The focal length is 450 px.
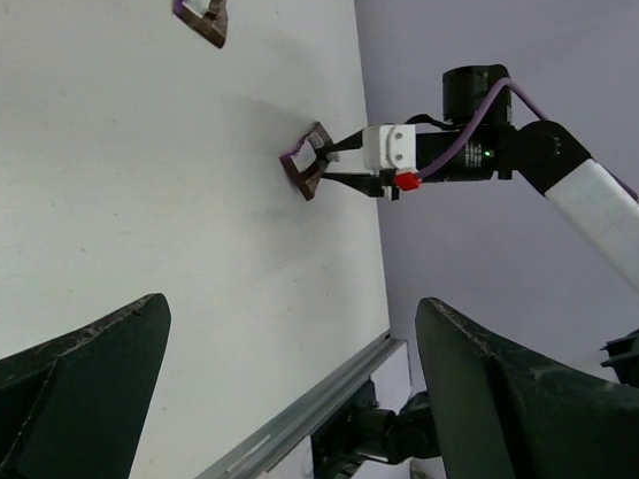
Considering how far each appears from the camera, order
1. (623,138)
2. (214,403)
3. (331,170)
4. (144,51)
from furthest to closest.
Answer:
(623,138)
(331,170)
(214,403)
(144,51)

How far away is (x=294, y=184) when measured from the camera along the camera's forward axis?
0.557 m

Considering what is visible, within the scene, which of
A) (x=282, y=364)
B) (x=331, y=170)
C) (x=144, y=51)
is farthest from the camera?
(x=331, y=170)

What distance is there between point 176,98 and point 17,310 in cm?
21.8

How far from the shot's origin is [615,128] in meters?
0.702

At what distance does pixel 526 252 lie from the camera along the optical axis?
0.770 m

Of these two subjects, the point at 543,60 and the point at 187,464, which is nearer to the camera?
the point at 187,464

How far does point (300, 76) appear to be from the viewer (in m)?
0.593

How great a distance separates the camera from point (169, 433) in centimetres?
34.6

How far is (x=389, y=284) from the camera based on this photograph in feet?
2.881

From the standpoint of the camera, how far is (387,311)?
0.882 metres

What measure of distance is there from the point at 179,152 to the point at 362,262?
409mm

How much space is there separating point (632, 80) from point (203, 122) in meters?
0.647

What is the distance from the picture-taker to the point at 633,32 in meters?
0.683

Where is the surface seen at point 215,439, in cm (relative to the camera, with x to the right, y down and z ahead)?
(-9.3, 17.8, 39.2)

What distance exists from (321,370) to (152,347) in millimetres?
469

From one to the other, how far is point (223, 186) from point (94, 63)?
15.4cm

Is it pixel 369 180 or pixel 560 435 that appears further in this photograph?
pixel 369 180

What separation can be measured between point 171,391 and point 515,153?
39.3 centimetres

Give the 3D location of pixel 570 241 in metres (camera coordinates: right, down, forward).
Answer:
(0.408, 0.004, 0.740)

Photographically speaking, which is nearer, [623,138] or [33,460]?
[33,460]

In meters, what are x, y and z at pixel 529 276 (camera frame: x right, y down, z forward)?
(0.356, 0.063, 0.772)

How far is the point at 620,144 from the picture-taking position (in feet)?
2.301
